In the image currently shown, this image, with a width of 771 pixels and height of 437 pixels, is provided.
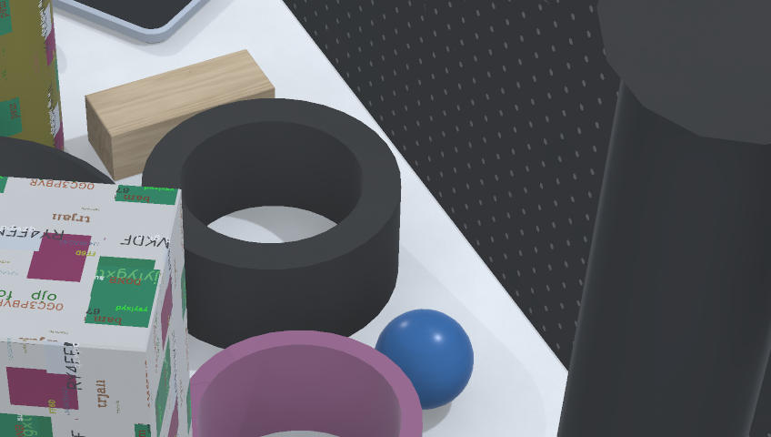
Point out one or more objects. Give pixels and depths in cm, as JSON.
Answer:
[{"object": "ball", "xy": [429, 354], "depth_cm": 94.6}, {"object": "block", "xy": [165, 106], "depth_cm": 106.8}]

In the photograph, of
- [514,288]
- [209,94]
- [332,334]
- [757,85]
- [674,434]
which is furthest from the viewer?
[514,288]

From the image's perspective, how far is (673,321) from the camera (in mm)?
599

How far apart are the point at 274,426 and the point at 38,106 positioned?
183mm

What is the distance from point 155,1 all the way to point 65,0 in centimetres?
4.2

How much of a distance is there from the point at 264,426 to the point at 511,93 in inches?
29.15

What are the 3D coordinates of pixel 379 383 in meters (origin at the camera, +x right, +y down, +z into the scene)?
(-0.002, 0.063, 0.924)

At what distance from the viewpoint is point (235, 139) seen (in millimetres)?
1030

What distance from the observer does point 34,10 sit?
100.3 cm

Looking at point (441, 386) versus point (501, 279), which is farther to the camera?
point (501, 279)

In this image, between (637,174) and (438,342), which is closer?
(637,174)

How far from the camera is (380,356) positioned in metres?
0.926

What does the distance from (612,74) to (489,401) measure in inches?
22.65

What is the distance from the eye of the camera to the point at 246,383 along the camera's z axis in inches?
36.82

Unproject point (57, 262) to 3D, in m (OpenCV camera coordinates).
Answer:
(-0.102, 0.014, 0.758)

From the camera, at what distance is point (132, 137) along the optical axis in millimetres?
1058

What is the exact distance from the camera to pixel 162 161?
3.305 feet

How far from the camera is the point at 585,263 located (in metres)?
1.636
